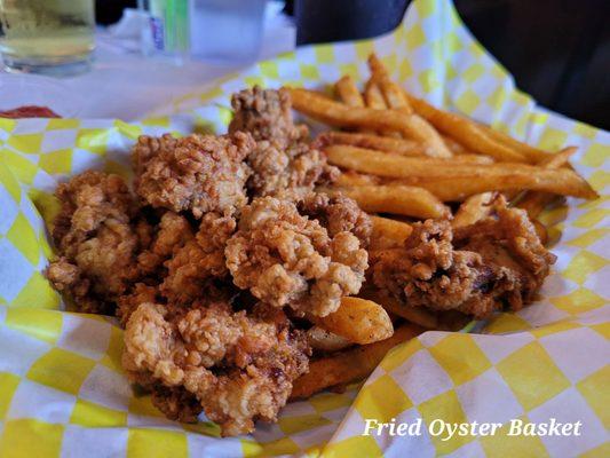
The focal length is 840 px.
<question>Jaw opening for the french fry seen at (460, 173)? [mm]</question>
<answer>It measures about 14 millimeters.</answer>
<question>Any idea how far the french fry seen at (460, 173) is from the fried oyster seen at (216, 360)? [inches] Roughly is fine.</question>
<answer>Estimated: 5 inches.</answer>
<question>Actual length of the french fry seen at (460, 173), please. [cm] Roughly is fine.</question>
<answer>10 centimeters, roughly.</answer>
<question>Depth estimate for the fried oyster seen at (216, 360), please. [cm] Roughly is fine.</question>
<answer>Approximately 24 centimeters.</answer>
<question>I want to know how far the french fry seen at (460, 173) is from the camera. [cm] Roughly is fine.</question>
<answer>Looks like 33 centimeters.</answer>
